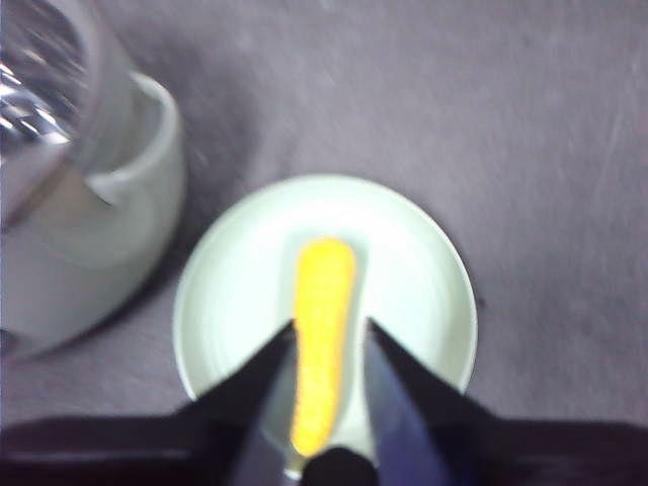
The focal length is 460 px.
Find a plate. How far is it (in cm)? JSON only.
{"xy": [237, 282], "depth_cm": 33.6}
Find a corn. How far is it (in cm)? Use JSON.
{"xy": [327, 262], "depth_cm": 30.1}
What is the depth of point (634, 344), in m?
0.309
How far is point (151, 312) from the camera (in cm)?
33.9
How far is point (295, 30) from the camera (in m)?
0.439
